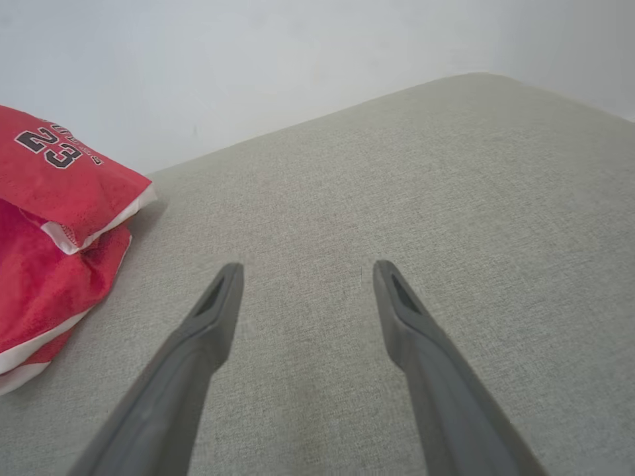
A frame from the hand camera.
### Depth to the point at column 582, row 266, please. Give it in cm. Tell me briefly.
The z-distance from the camera to the point at column 582, row 266 is 17.9 centimeters.

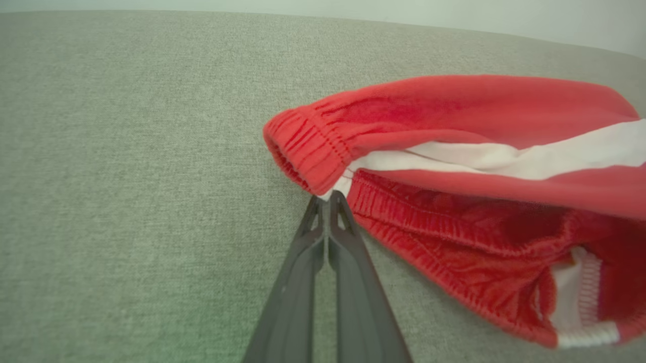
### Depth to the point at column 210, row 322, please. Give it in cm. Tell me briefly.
The z-distance from the camera to the point at column 210, row 322 is 9.8 centimeters.

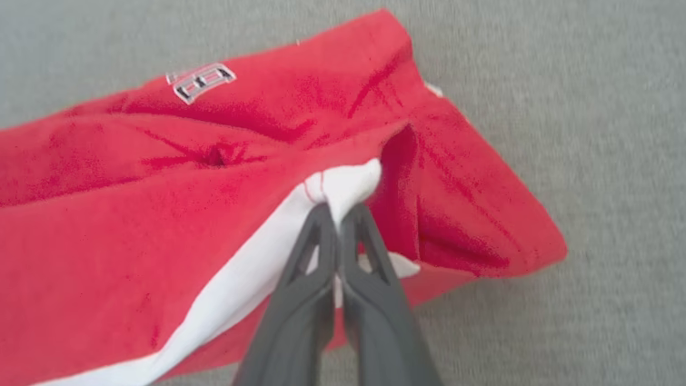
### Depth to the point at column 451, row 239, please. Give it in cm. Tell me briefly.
The z-distance from the camera to the point at column 451, row 239 is 15.5 centimeters.

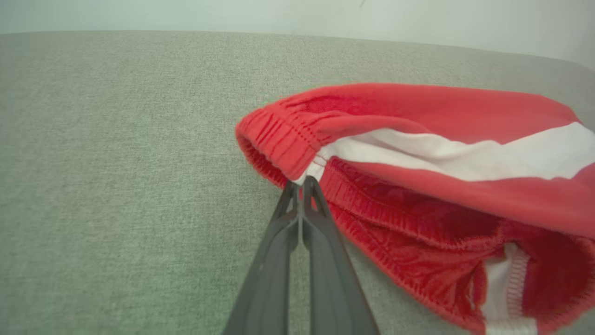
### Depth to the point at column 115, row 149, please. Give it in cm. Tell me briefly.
The z-distance from the camera to the point at column 115, row 149 is 14.3 centimeters.

